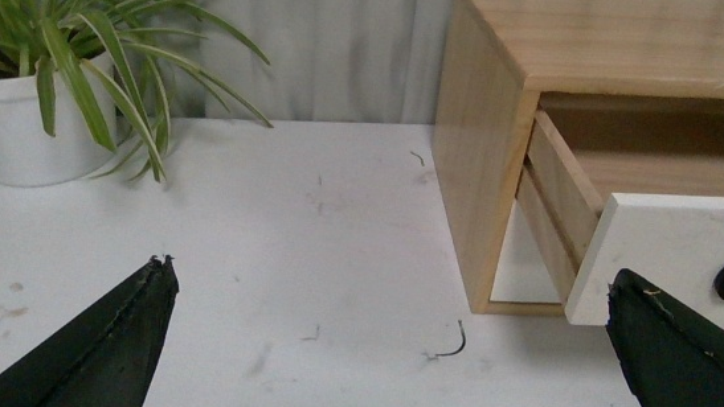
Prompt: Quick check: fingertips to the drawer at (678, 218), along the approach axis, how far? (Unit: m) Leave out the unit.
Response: 0.107

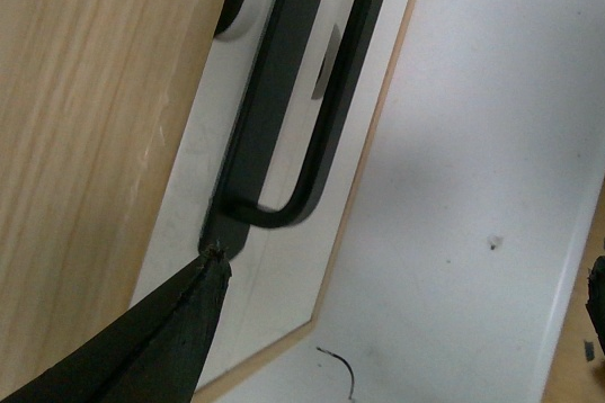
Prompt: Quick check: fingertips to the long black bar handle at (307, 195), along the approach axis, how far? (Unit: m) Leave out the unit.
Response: 0.062

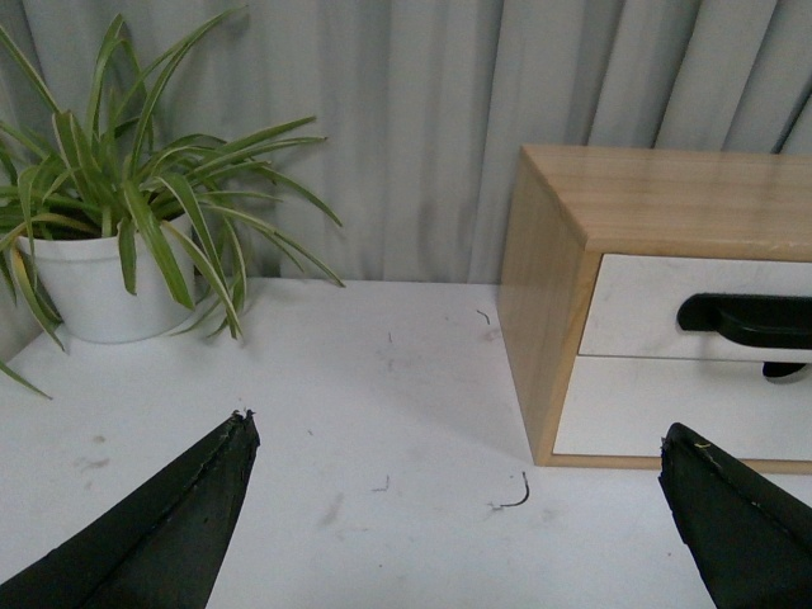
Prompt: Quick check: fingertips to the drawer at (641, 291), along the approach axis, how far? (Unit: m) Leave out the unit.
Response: 0.224

